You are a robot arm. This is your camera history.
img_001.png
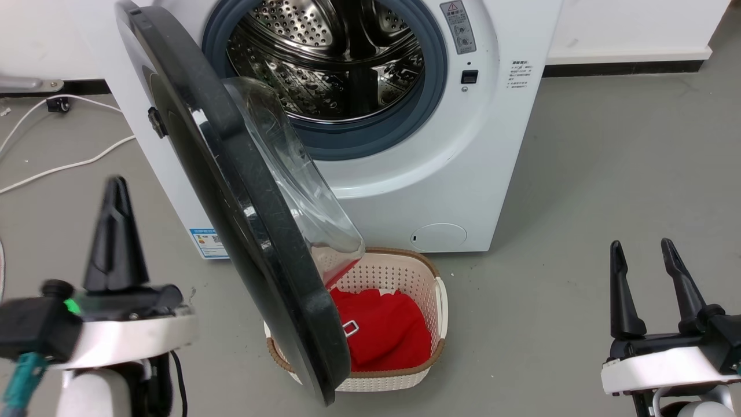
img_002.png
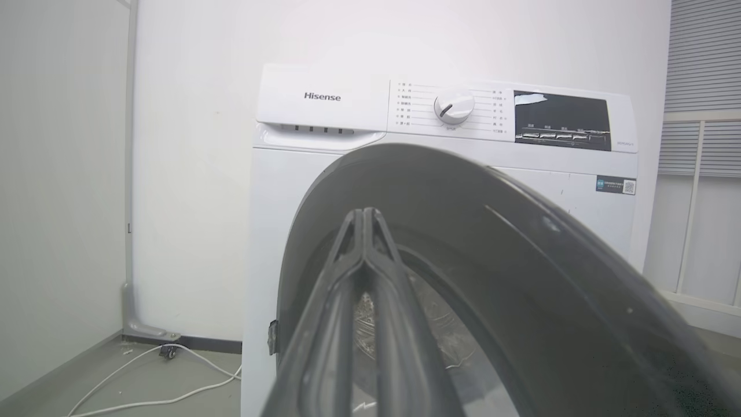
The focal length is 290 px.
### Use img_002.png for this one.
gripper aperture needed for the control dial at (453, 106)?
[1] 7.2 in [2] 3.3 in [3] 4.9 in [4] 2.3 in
4

